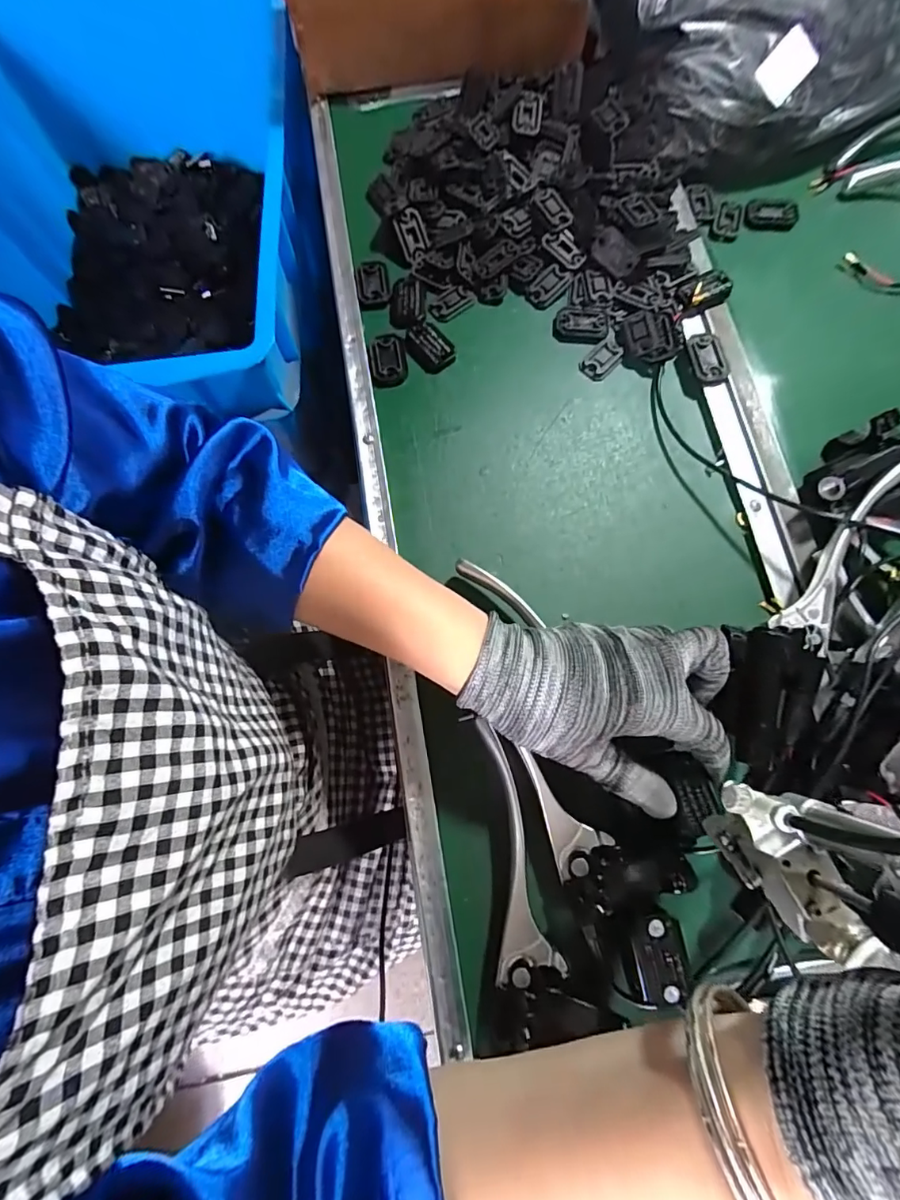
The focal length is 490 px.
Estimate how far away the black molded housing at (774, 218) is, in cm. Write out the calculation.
Edges: (743, 216), (799, 217)
True span ≈ 4.8 cm
Span in pixels = √((799 − 743)² + (217 − 216)²) = 56 px
Distance = focal length × true span ÷ span in pixels = 490 × 4.8 ÷ 56 = 42.0 cm
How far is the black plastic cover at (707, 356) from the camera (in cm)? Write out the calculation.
Edges: (698, 334), (716, 385)
True span ≈ 4.2 cm
Span in pixels = √((716 − 698)² + (385 − 334)²) = 54 px
Distance = focal length × true span ÷ span in pixels = 490 × 4.2 ÷ 54 = 38.1 cm
